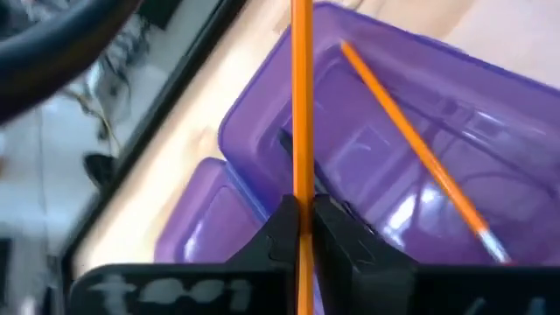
In this picture, how far from the camera is the surface at x=388, y=179?
18.1 cm
Tell which is farther away: the surface at x=330, y=45 or the orange pencil seen at x=301, y=104.
The surface at x=330, y=45
the camera and the surface at x=255, y=90 more than 51 cm apart?
No
Checking: how far is the surface at x=382, y=191 from my camera right now?
18.2 cm
i need the depth for the surface at x=548, y=227
13.3 cm
Depth of the surface at x=531, y=48 from the viewer?
15.5 cm
